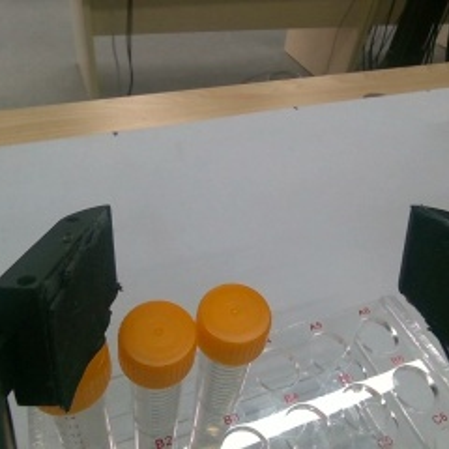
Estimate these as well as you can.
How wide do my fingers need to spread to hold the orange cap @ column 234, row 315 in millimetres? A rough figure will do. 20 millimeters
